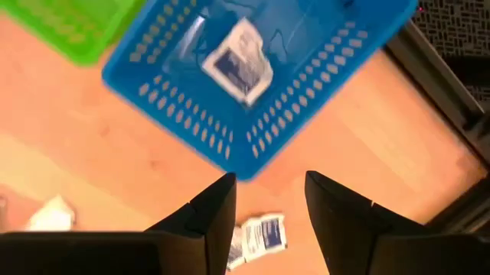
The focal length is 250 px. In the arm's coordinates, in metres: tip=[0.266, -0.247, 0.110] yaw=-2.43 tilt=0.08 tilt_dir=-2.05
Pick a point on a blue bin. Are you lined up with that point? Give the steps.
Blue bin: at (191, 131)
Going straight down, the gripper lands at: (250, 122)
Offset right in the picture ≈ -0.042 m
Offset up in the picture ≈ 0.005 m, after correcting for the viewing angle (in raw pixels, the point is below the landing spot)
Picture right, in the arm's axes = (cos(yaw), sin(yaw)) = (cos(-2.43), sin(-2.43)) = (-0.757, -0.653)
Picture up, in the arm's axes = (-sin(yaw), cos(yaw)) = (0.653, -0.757)
Move = offset right × picture right + offset up × picture up = -0.042 × (-0.757, -0.653) + 0.005 × (0.653, -0.757) = (0.035, 0.024) m
New position = tip + move = (0.266, -0.247) + (0.035, 0.024) = (0.301, -0.223) m
Length of the move = √(0.035² + 0.024²) = 0.042 m
Lined up (within 0.02 m)? 0.042 ≥ 0.02, so no
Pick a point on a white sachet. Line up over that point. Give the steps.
White sachet: at (239, 63)
Going straight down, the gripper lands at: (250, 122)
Offset right in the picture ≈ -0.009 m
Offset up in the picture ≈ 0.046 m
Picture right, in the arm's axes = (cos(yaw), sin(yaw)) = (cos(-2.43), sin(-2.43)) = (-0.757, -0.653)
Picture up, in the arm's axes = (-sin(yaw), cos(yaw)) = (0.653, -0.757)
Move = offset right × picture right + offset up × picture up = -0.009 × (-0.757, -0.653) + 0.046 × (0.653, -0.757) = (0.037, -0.029) m
New position = tip + move = (0.266, -0.247) + (0.037, -0.029) = (0.303, -0.276) m
Length of the move = √(0.037² + (-0.029)²) = 0.047 m
Already lined up (within 0.02 m)? 0.047 ≥ 0.02, so no
